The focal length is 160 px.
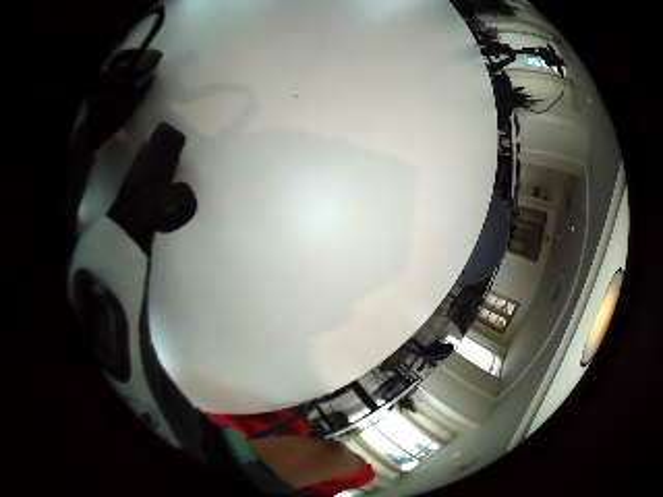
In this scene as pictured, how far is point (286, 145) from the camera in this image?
0.064 metres

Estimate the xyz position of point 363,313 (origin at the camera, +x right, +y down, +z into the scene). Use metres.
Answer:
(0.022, 0.060, 0.118)

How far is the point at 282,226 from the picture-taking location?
0.074 metres

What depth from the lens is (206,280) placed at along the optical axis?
63 mm

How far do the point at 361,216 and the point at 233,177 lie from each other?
0.071 metres

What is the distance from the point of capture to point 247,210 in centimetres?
6.5

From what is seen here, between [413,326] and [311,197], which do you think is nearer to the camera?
[311,197]

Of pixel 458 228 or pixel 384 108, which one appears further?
pixel 458 228

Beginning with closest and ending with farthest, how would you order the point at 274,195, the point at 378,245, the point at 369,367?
the point at 274,195, the point at 378,245, the point at 369,367

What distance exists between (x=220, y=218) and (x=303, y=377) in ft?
0.486

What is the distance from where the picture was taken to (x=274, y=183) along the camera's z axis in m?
0.067

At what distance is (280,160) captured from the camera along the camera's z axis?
6.5cm

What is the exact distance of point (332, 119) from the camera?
0.068 meters

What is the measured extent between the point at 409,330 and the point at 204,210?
24.2 cm

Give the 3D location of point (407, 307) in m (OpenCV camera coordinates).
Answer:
(0.076, 0.074, 0.152)

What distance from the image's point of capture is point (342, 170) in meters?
0.079

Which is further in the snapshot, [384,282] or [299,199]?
[384,282]

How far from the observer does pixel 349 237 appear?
0.303 feet

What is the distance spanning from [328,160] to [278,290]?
7.5 centimetres

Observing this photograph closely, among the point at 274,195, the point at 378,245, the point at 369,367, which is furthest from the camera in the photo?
the point at 369,367

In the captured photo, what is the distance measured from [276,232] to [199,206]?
0.039 metres

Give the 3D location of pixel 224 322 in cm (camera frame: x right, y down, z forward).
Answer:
(-6.6, 4.9, 7.2)
